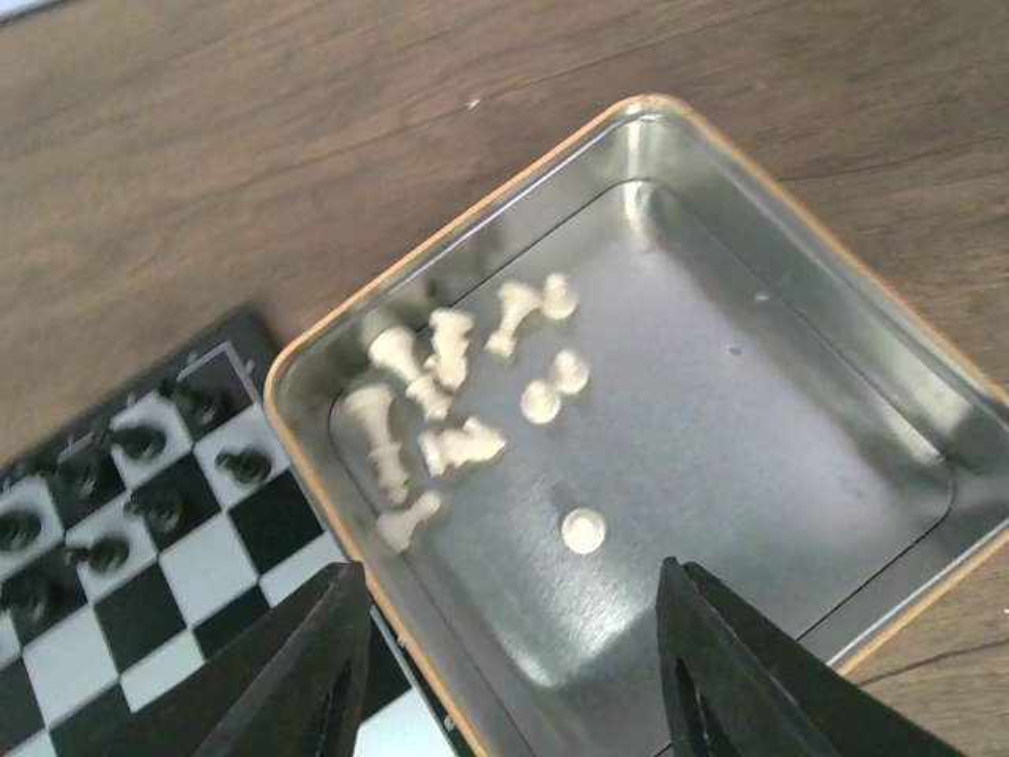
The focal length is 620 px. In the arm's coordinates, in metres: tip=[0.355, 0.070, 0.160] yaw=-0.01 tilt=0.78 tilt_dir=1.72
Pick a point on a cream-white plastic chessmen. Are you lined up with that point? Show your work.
Cream-white plastic chessmen: pixel (390, 354)
Spot straight below the gripper: (568, 594)
Gap right in the image ≈ -0.068 m
Gap up in the image ≈ 0.090 m
Image right, in the arm's axes = (cos(yaw), sin(yaw)) = (cos(-0.01), sin(-0.01)) = (1.000, -0.010)
Image up, in the arm's axes = (-sin(yaw), cos(yaw)) = (0.010, 1.000)
Move = gap right × image right + gap up × image up = -0.068 × (1.000, -0.010) + 0.090 × (0.010, 1.000) = (-0.067, 0.091) m
Goal = tip + move = (0.355, 0.070) + (-0.067, 0.091) = (0.288, 0.161) m
Distance to move = √((-0.067)² + 0.091²) = 0.113 m
Lined up (within 0.02 m)? 0.113 ≥ 0.02, so no
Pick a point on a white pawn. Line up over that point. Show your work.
White pawn: pixel (521, 300)
Spot straight below the gripper: (568, 594)
Gap right in the image ≈ -0.015 m
Gap up in the image ≈ 0.111 m
Image right, in the arm's axes = (cos(yaw), sin(yaw)) = (cos(-0.01), sin(-0.01)) = (1.000, -0.010)
Image up, in the arm's axes = (-sin(yaw), cos(yaw)) = (0.010, 1.000)
Move = gap right × image right + gap up × image up = -0.015 × (1.000, -0.010) + 0.111 × (0.010, 1.000) = (-0.014, 0.111) m
Goal = tip + move = (0.355, 0.070) + (-0.014, 0.111) = (0.341, 0.181) m
Distance to move = √((-0.014)² + 0.111²) = 0.112 m
Lined up before the move (within 0.02 m)? 0.112 ≥ 0.02, so no
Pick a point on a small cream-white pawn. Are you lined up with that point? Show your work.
Small cream-white pawn: pixel (558, 295)
Spot straight below the gripper: (568, 594)
Gap right in the image ≈ 0.000 m
Gap up in the image ≈ 0.112 m
Image right, in the arm's axes = (cos(yaw), sin(yaw)) = (cos(-0.01), sin(-0.01)) = (1.000, -0.010)
Image up, in the arm's axes = (-sin(yaw), cos(yaw)) = (0.010, 1.000)
Move = gap right × image right + gap up × image up = 0.000 × (1.000, -0.010) + 0.112 × (0.010, 1.000) = (0.001, 0.112) m
Goal = tip + move = (0.355, 0.070) + (0.001, 0.112) = (0.356, 0.182) m
Distance to move = √(0.001² + 0.112²) = 0.112 m
Lined up (within 0.02 m)? 0.112 ≥ 0.02, so no
